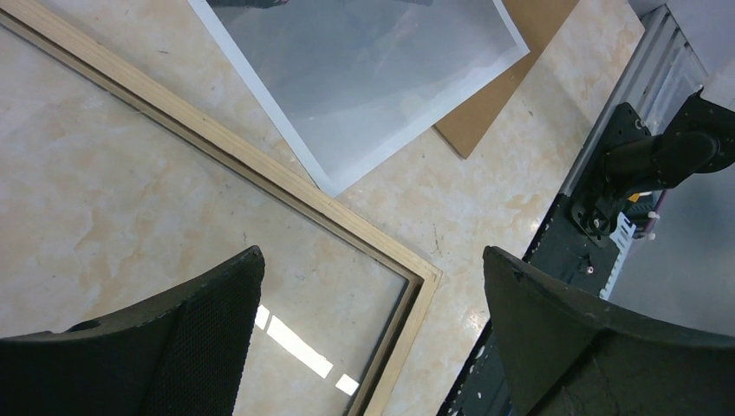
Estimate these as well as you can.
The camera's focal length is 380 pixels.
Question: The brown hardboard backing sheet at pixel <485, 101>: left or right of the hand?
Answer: Right

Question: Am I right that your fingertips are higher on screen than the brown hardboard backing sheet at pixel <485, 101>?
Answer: No

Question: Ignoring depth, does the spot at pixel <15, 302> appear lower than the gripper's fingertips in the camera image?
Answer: Yes

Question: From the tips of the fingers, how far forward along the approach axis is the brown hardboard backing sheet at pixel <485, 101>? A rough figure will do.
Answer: 10in

